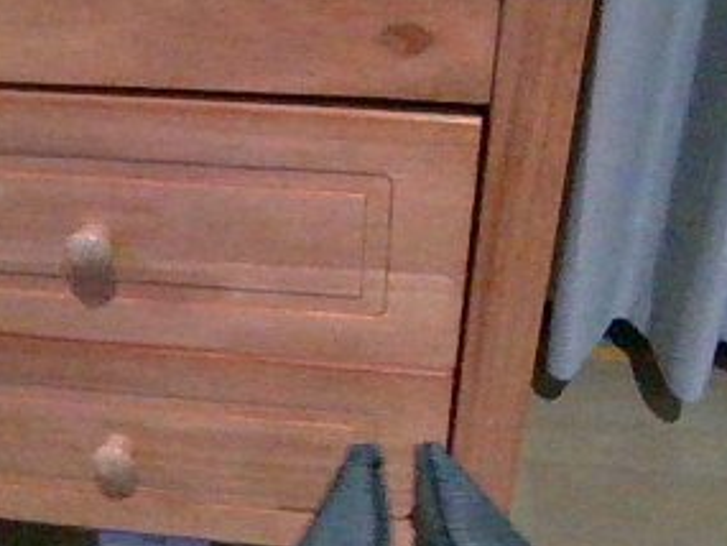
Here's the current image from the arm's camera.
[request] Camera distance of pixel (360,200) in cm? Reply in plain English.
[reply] It's 50.4 centimeters away.
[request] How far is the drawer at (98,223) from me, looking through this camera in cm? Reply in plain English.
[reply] Maybe 52.5 centimeters.
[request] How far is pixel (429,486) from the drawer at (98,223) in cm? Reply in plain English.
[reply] ~45.7 centimeters
